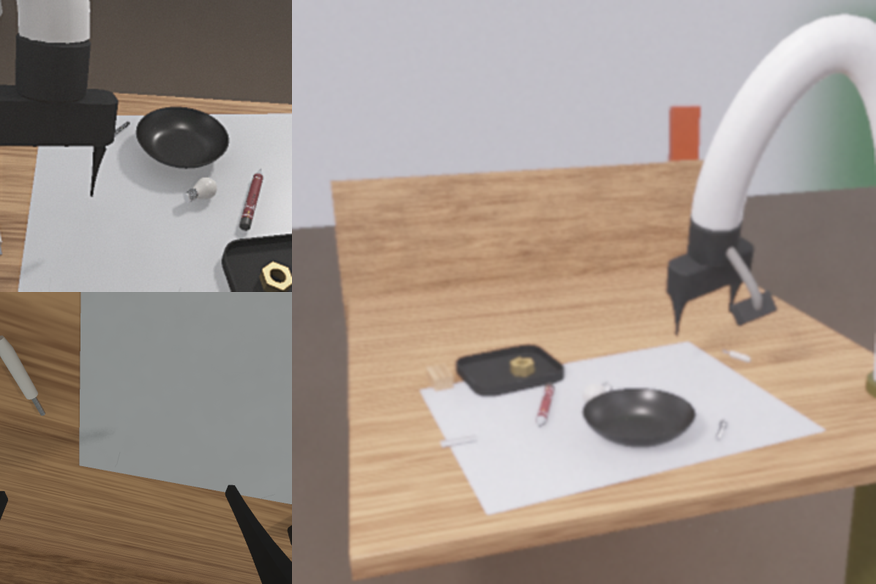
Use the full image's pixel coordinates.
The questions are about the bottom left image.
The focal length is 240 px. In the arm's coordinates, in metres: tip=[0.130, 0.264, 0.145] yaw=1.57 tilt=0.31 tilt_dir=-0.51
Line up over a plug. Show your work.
Plug: at (17, 371)
Where the gripper would land: (130, 393)
Error right in the picture ≈ -0.067 m
Error up in the picture ≈ 0.017 m
Picture right, in the arm's axes = (cos(yaw), sin(yaw)) = (cos(1.57), sin(1.57)) = (0.001, 1.000)
Picture up, in the arm's axes = (-sin(yaw), cos(yaw)) = (-1.000, 0.001)
Move = error right × picture right + error up × picture up = -0.067 × (0.001, 1.000) + 0.017 × (-1.000, 0.001) = (-0.017, -0.067) m
Target = tip + move = (0.130, 0.264) + (-0.017, -0.067) = (0.113, 0.197) m
Length of the move = √((-0.017)² + (-0.067)²) = 0.069 m
Lined up to begin with (within 0.02 m)? 0.069 ≥ 0.02, so no
